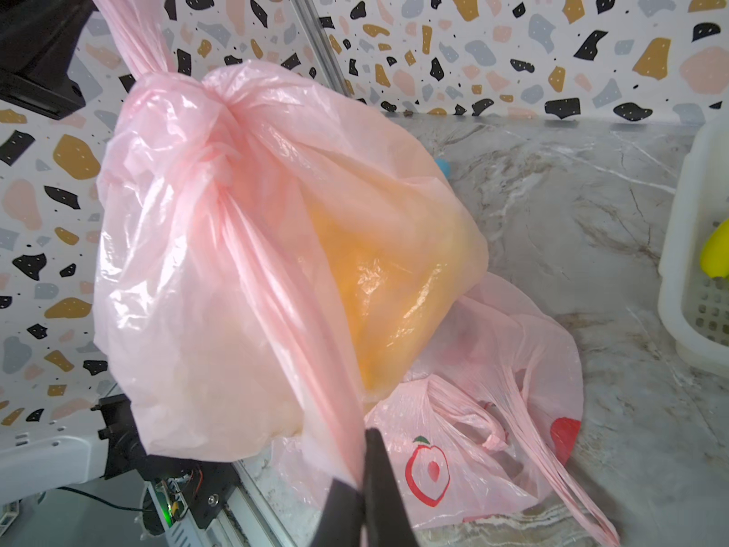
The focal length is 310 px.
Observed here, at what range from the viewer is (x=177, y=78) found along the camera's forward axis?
0.111 meters

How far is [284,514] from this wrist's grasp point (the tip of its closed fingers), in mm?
385

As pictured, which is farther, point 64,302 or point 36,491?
point 64,302

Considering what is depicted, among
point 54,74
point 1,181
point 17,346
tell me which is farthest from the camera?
point 17,346

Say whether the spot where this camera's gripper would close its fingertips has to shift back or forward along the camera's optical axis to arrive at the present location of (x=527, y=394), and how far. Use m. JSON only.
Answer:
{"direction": "forward", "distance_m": 0.228}

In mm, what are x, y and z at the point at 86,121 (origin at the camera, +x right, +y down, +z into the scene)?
(-464, -238, 508)

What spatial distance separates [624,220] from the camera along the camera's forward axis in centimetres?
40.6

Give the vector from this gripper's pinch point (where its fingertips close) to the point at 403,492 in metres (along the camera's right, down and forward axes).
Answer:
(0.041, 0.170, 0.236)

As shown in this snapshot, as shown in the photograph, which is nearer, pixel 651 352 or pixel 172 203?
pixel 172 203

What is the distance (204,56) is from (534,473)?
2.659 feet

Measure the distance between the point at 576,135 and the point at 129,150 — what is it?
0.615 meters

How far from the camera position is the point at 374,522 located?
2.44 inches

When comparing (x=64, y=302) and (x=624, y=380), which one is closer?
(x=624, y=380)

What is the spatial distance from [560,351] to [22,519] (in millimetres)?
911

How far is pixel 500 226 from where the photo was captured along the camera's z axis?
474mm

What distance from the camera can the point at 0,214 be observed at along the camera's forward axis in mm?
470

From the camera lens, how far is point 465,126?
2.071ft

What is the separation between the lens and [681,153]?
422 mm

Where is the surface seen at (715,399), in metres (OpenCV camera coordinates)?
(0.329, 0.110, 0.288)

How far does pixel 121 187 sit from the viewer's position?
0.107 meters

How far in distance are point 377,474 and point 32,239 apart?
27.74 inches

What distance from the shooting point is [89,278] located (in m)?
0.571

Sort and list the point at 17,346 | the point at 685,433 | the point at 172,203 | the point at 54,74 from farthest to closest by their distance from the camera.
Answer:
the point at 17,346 → the point at 685,433 → the point at 54,74 → the point at 172,203

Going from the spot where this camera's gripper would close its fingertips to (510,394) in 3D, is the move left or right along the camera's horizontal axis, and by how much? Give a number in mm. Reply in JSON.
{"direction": "right", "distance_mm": 156}

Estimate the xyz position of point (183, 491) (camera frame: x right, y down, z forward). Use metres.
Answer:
(-0.258, 0.289, 0.437)

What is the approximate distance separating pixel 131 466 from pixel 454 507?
1.225ft

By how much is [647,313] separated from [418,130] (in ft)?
1.715
